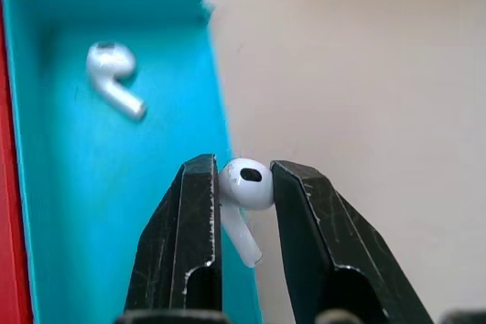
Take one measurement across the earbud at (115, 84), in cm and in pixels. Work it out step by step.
Actual size ≈ 2.8 cm
Endpoints: (106, 42), (121, 110)
Apparent size = √((121 − 106)² + (110 − 42)²) = 70 px
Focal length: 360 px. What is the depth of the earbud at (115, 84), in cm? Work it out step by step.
Depth = focal length × actual size ÷ apparent size = 360 × 2.8 ÷ 70 = 14.4 cm
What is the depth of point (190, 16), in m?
0.157
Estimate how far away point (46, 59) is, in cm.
14.4
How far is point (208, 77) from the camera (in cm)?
15.7
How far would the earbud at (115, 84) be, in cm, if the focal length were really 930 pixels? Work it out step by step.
Depth = focal length × actual size ÷ apparent size = 930 × 2.8 ÷ 70 = 37.2 cm
